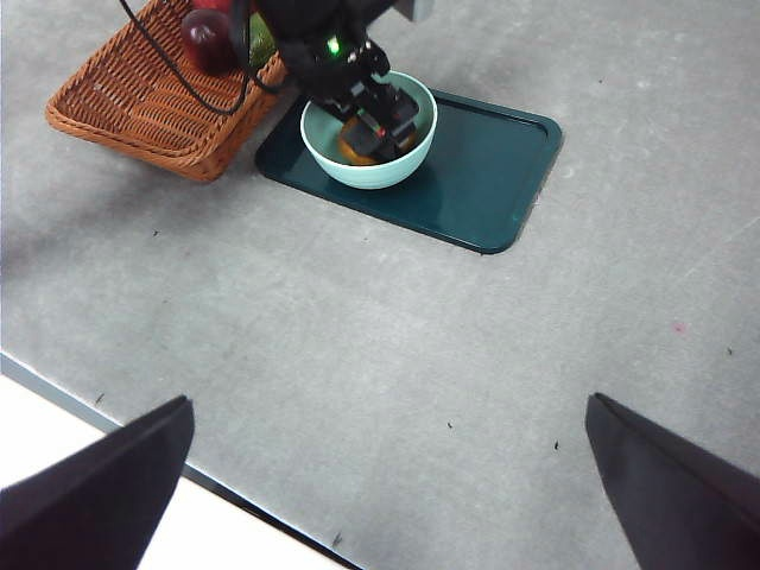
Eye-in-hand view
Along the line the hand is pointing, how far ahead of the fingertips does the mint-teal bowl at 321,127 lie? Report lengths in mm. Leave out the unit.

397

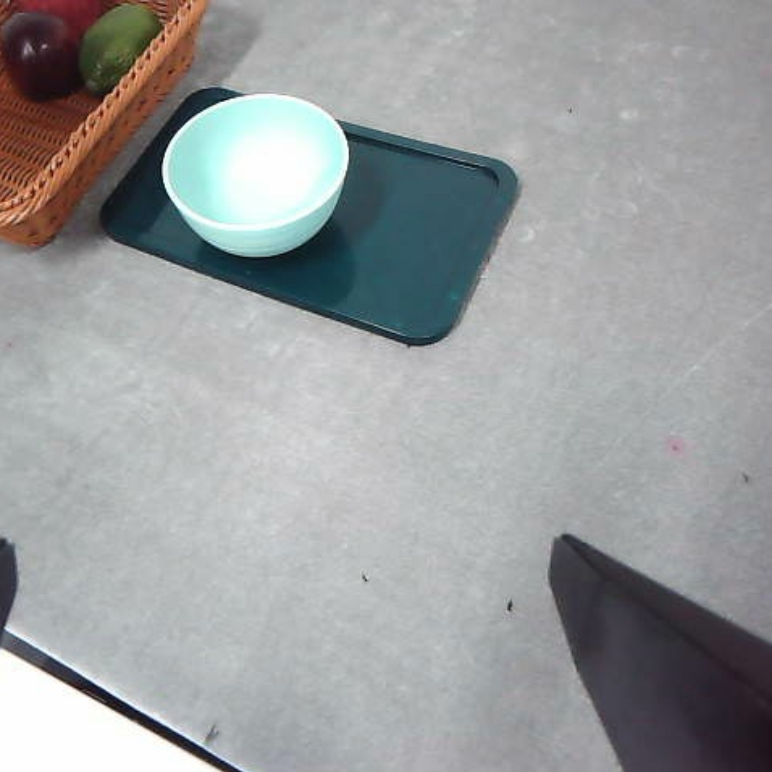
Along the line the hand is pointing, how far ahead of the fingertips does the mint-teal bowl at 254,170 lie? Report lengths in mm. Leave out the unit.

430

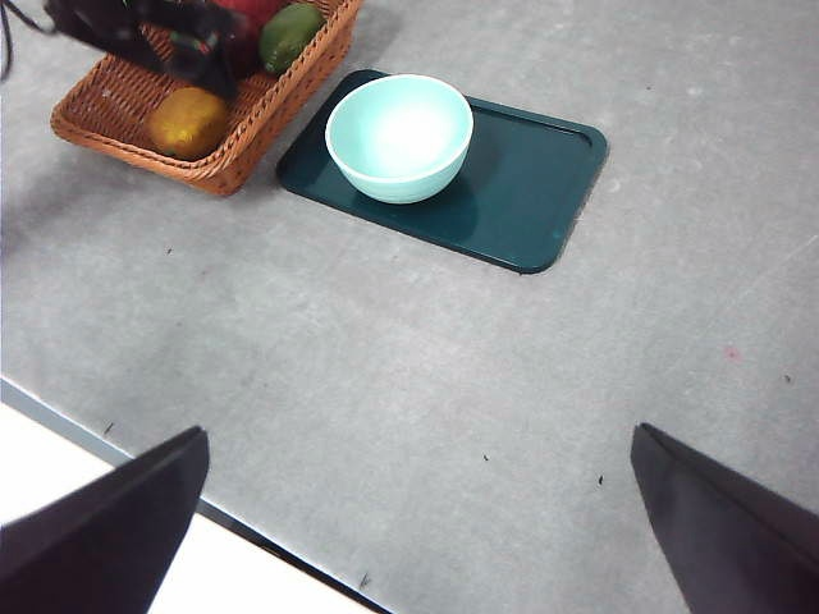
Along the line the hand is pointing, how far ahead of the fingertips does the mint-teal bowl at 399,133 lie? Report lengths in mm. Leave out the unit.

431

